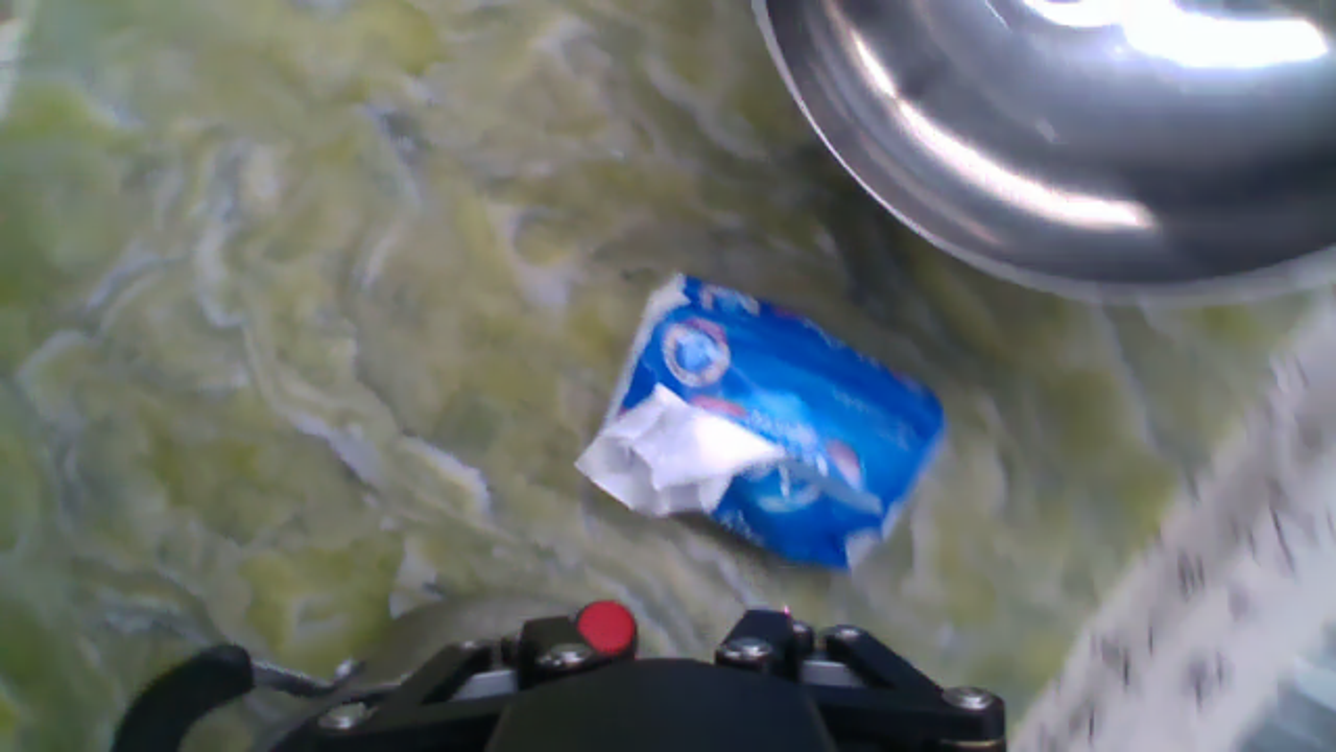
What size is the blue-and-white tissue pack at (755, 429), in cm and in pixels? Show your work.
Physical size ≈ 14.0 cm
Edges: (624, 371), (904, 497)
Size in the image = √((904 − 624)² + (497 − 371)²) = 307 px
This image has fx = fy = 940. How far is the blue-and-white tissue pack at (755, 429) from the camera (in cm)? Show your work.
Depth = focal length × physical size ÷ size in the image = 940 × 14.0 ÷ 307 = 42.9 cm
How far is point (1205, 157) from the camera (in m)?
0.365
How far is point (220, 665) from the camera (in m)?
0.397
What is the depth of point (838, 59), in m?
0.355
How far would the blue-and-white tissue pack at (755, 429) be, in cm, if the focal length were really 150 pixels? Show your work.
Depth = focal length × physical size ÷ size in the image = 150 × 14.0 ÷ 307 = 6.8 cm
